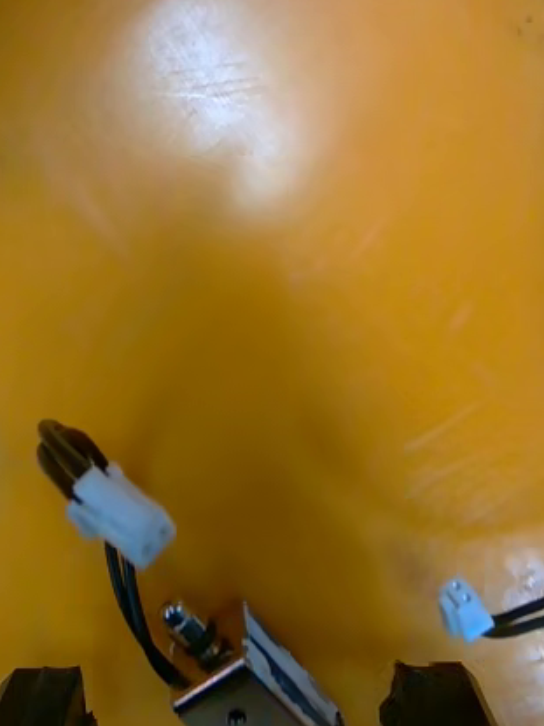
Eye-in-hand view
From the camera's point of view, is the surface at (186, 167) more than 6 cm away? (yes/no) yes
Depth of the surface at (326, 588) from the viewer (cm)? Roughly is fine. 11 cm
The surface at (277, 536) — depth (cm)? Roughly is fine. 11 cm
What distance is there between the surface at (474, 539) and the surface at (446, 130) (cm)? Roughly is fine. 6 cm
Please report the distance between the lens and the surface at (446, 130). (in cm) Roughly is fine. 10 cm
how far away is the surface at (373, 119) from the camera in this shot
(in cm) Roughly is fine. 10 cm
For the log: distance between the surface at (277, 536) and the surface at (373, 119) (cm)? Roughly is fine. 6 cm
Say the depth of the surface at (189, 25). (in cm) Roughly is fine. 9 cm
